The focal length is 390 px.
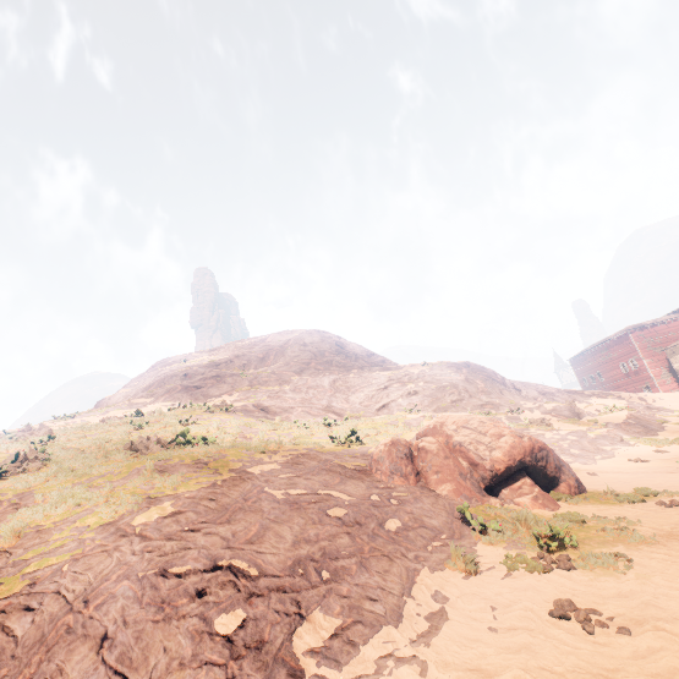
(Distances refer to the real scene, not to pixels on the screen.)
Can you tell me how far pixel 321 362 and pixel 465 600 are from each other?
3511cm

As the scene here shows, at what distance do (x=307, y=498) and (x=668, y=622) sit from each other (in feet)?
18.6

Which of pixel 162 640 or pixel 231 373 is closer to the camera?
pixel 162 640

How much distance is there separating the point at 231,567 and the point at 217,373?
1290 inches

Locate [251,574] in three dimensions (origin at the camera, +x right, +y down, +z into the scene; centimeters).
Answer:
(-130, 346, 570)

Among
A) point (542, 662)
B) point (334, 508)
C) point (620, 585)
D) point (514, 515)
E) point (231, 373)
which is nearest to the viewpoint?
point (542, 662)

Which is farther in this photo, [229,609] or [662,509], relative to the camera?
[662,509]

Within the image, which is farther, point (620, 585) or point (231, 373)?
point (231, 373)

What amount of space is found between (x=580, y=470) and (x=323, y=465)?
29.3 feet

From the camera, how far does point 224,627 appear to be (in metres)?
4.88

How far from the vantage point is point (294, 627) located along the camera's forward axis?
501 cm

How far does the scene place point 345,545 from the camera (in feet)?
22.3

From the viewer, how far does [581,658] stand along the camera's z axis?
4433mm

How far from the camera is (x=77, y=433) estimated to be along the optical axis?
13947mm

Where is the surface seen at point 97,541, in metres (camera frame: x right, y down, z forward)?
(-3.84, 3.22, 6.11)

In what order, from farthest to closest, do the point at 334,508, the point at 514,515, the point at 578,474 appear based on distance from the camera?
the point at 578,474 → the point at 514,515 → the point at 334,508

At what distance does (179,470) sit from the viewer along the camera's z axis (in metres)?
9.01

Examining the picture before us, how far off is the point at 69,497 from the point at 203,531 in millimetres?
3196

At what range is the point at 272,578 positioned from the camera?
5.73 m

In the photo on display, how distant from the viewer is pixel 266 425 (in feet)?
55.8

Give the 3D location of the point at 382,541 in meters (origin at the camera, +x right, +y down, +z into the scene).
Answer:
(0.76, 3.69, 7.13)

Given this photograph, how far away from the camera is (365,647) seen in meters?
4.76

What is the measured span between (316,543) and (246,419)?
1282cm
